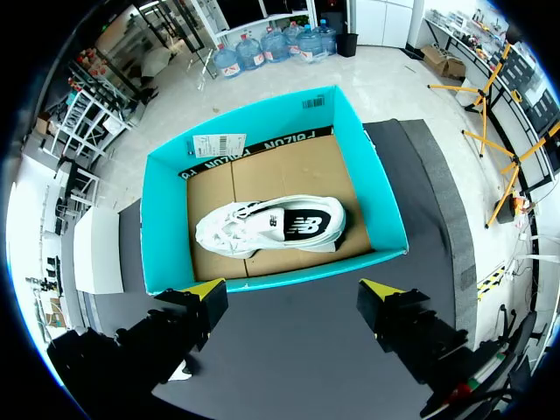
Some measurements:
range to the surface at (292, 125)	34cm
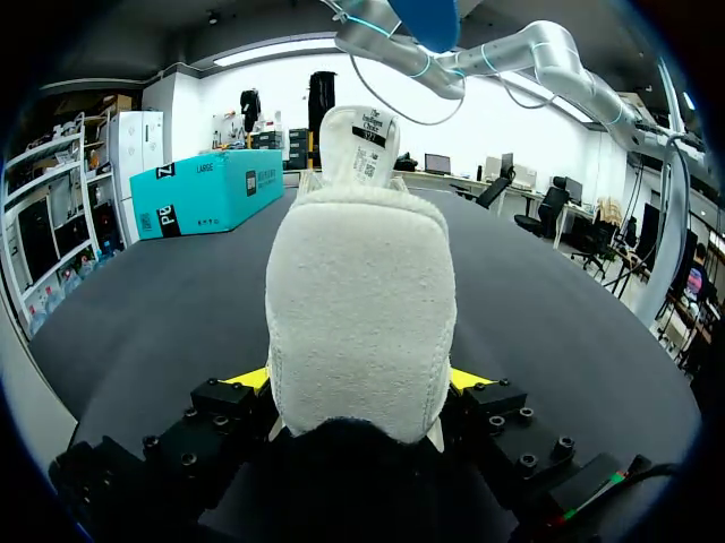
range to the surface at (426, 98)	245cm
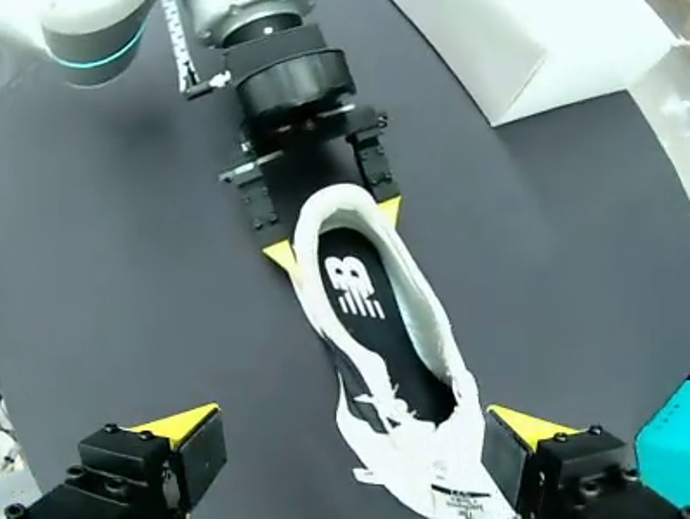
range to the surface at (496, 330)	32cm
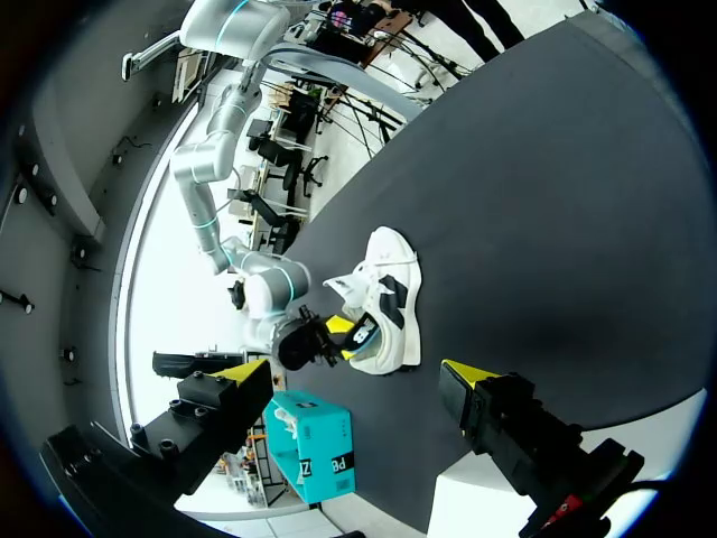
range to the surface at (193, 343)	254cm
